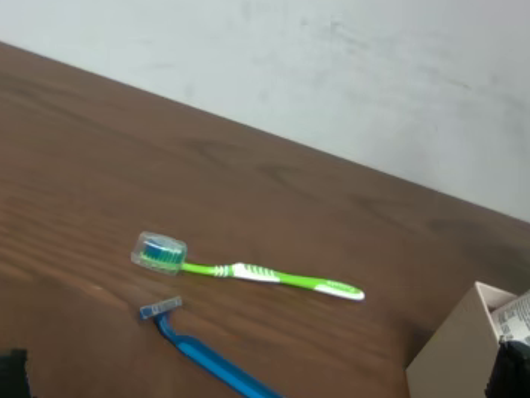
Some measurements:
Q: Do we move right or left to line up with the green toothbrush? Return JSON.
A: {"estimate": "left"}
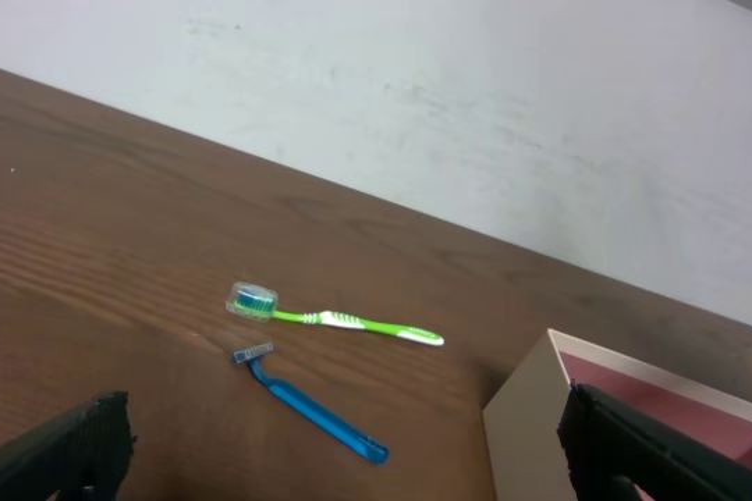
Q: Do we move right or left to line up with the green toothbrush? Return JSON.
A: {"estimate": "left"}
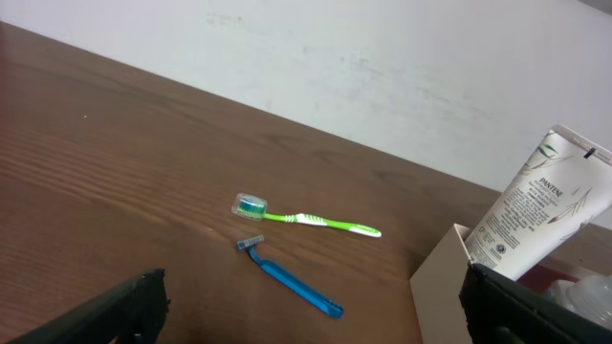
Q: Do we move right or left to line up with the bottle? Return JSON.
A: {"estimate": "right"}
